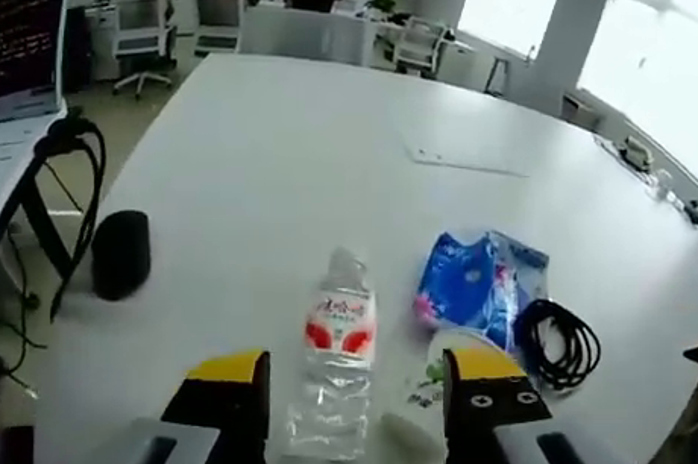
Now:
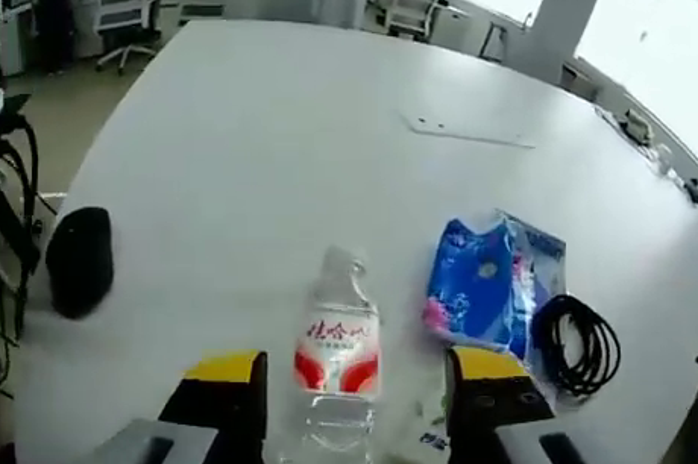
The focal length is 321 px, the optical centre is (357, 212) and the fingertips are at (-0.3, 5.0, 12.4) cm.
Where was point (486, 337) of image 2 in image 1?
[468, 326]
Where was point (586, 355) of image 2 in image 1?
[568, 354]
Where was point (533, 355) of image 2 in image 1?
[514, 350]
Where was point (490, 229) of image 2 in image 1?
[476, 241]
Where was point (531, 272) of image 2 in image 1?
[515, 280]
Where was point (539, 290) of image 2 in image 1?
[522, 295]
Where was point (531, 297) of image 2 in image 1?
[515, 302]
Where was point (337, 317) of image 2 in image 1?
[342, 295]
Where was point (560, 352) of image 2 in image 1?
[541, 349]
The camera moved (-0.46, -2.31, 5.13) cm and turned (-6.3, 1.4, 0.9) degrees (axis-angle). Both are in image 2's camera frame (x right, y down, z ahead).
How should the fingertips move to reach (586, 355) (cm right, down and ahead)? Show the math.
Match in image 1: (568, 354)
Lens distortion: too large to triangulate
Estimated depth ≈ 23.0 cm
Right of the camera ≈ 22.3 cm
Down from the camera ≈ 13.9 cm
Offset = (right, down, depth) − fingertips = (22.3, 13.9, 23.0) − (-0.3, 5.0, 12.4) = (22.6, 8.9, 10.6) cm
Between the fingers? no
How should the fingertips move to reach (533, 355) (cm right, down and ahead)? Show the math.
Match in image 1: (514, 350)
Lens distortion: too large to triangulate
Estimated depth ≈ 21.9 cm
Right of the camera ≈ 14.7 cm
Down from the camera ≈ 11.9 cm
Offset = (right, down, depth) − fingertips = (14.7, 11.9, 21.9) − (-0.3, 5.0, 12.4) = (15.0, 6.9, 9.5) cm
Between the fingers? no
